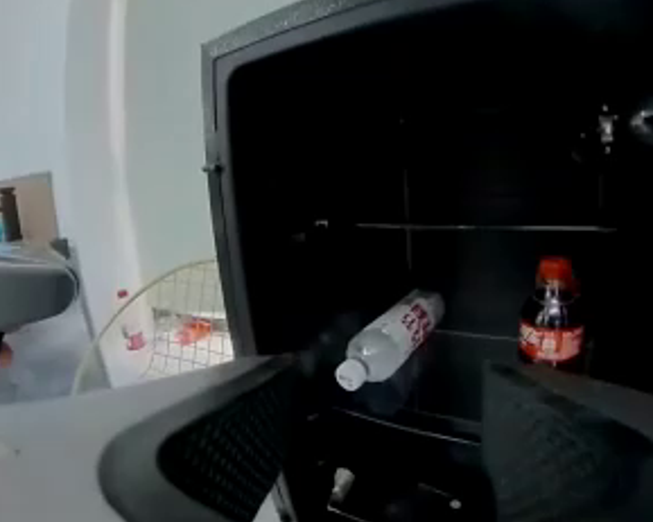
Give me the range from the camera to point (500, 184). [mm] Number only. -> 428
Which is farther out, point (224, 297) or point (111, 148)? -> point (111, 148)
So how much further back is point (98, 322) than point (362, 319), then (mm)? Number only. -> 561
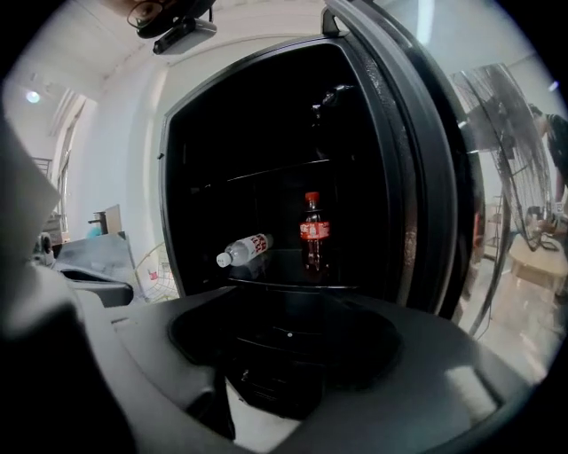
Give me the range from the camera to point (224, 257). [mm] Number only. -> 287
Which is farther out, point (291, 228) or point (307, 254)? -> point (291, 228)
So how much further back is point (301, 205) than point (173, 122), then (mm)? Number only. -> 245
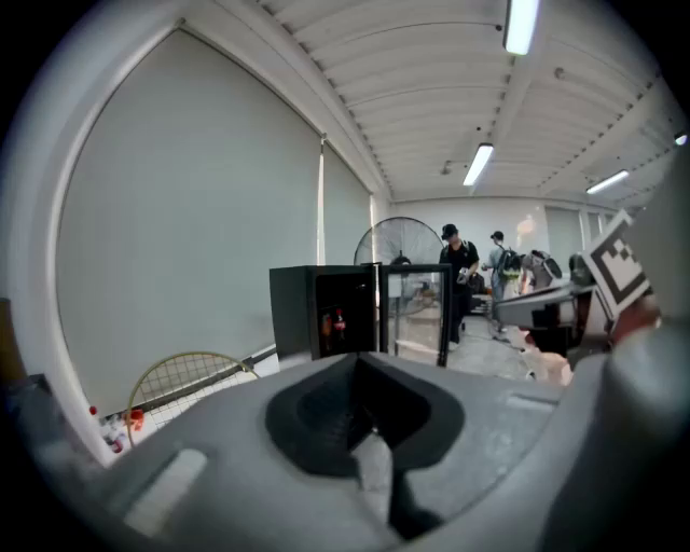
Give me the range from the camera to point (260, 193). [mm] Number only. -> 945
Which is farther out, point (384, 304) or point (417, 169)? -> point (417, 169)
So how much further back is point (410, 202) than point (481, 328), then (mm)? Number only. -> 1656
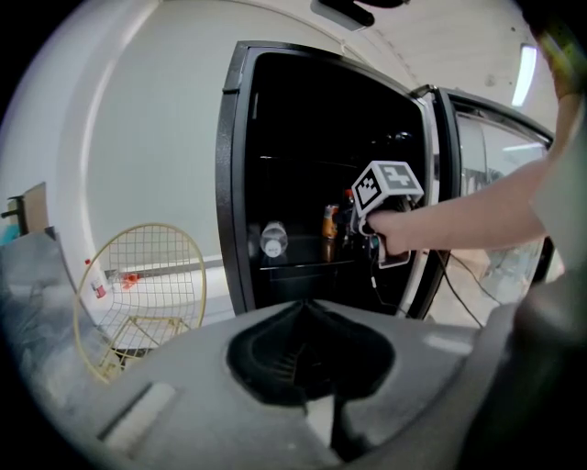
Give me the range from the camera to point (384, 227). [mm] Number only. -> 193
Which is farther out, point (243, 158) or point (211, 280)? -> point (211, 280)
